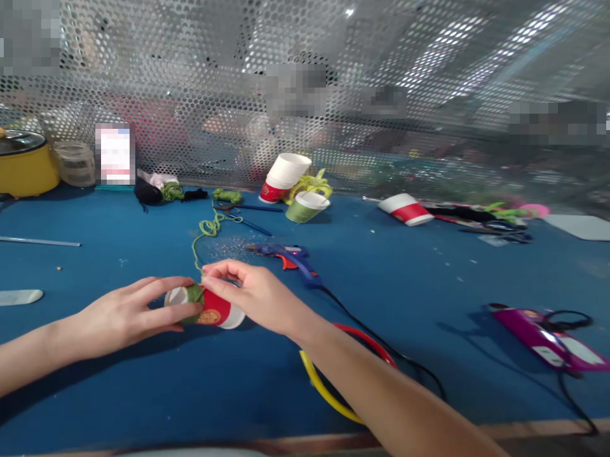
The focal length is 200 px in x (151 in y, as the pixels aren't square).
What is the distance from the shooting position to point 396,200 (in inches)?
29.27

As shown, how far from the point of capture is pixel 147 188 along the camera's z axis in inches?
13.37

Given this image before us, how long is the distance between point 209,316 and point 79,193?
1.453 feet

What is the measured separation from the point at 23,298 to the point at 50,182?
1.046ft

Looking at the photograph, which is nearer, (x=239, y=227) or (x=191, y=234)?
(x=191, y=234)

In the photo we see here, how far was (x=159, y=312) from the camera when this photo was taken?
0.147 metres

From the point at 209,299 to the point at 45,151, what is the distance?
0.463 metres

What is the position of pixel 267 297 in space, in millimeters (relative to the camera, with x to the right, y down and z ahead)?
(-31, 84, 198)

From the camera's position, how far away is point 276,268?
0.396 meters

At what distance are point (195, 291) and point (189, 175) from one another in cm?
43.1

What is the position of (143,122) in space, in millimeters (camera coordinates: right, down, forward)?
(-297, -296, 317)

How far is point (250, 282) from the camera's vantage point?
0.679 ft

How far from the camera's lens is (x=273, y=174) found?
502 millimetres

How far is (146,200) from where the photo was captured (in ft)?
1.137

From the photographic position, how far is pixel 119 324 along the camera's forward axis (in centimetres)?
12.7

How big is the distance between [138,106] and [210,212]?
12.45 inches

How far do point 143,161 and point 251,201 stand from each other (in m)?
0.309

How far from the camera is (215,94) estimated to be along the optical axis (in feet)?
1.114

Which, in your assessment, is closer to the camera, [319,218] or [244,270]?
[244,270]

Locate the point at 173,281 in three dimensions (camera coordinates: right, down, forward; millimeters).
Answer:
(-122, 74, 177)
